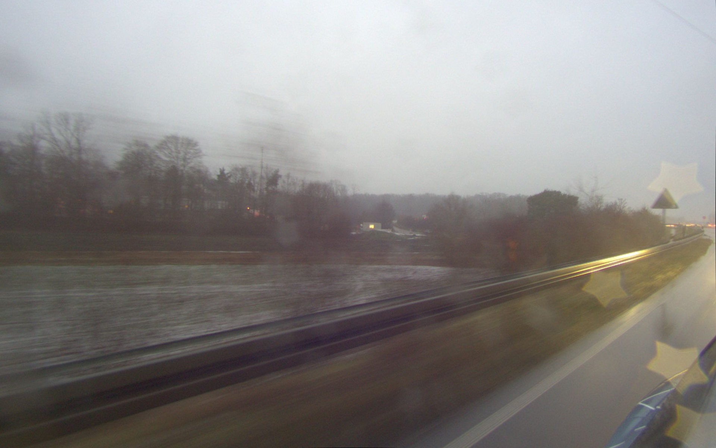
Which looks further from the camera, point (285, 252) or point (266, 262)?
point (285, 252)

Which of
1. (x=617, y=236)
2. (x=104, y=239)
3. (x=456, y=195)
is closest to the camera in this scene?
(x=104, y=239)

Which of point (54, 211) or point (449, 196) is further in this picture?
point (449, 196)

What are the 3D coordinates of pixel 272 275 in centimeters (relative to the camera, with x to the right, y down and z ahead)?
(-141, 94, 650)

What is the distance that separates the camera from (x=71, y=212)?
434 centimetres

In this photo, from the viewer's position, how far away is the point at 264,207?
247 inches

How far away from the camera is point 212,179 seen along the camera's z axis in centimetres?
591

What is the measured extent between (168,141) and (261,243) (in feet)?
7.25

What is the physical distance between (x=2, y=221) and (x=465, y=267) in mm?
9208

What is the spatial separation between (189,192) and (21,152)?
1904 mm

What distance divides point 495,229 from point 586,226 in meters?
9.90

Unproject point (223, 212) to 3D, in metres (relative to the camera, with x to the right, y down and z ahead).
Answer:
(-2.00, -0.10, 5.71)

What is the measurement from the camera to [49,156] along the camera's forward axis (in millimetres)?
4186

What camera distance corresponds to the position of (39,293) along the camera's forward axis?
13.6 ft

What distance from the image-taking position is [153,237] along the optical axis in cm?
488

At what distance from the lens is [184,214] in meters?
5.18

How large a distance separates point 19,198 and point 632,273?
13.1 metres

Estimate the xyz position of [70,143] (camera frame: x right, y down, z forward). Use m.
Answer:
(-3.42, -0.89, 4.47)

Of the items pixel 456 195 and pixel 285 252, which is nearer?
pixel 285 252

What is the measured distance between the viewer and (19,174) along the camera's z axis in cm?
415

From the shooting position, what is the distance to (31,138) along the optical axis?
4.61 metres

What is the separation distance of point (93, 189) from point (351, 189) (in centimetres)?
377

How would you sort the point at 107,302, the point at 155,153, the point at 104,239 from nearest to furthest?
1. the point at 104,239
2. the point at 155,153
3. the point at 107,302
